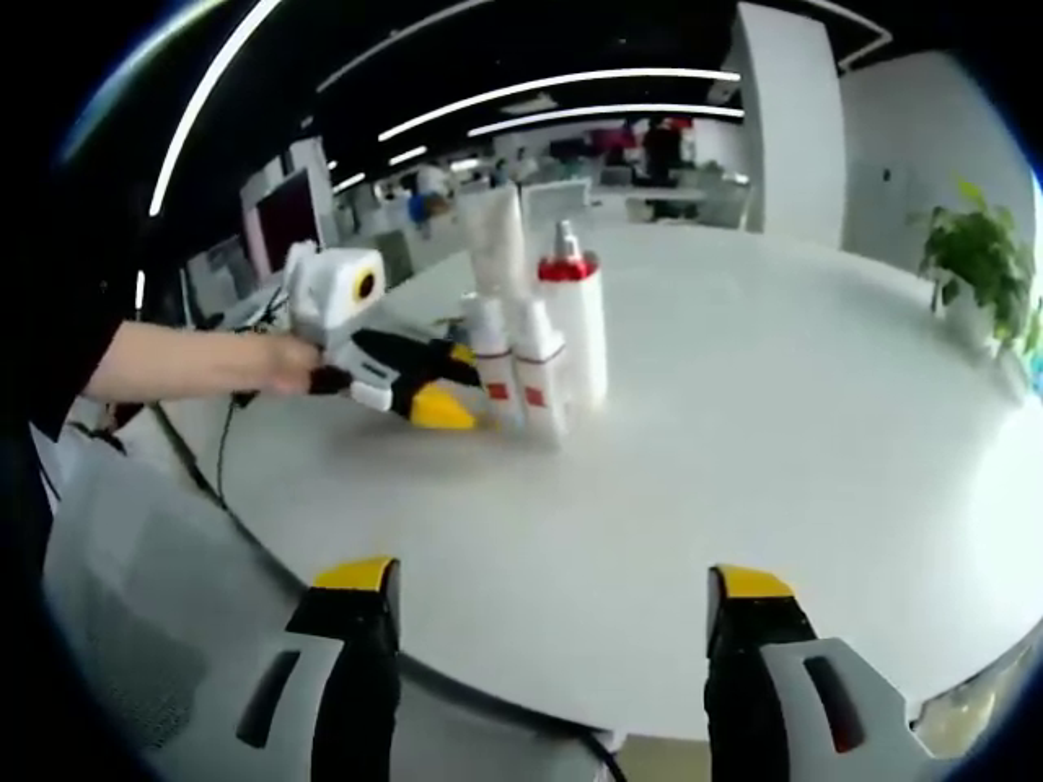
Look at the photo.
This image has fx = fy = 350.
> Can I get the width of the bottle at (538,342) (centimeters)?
2.8
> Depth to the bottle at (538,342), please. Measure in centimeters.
20.8
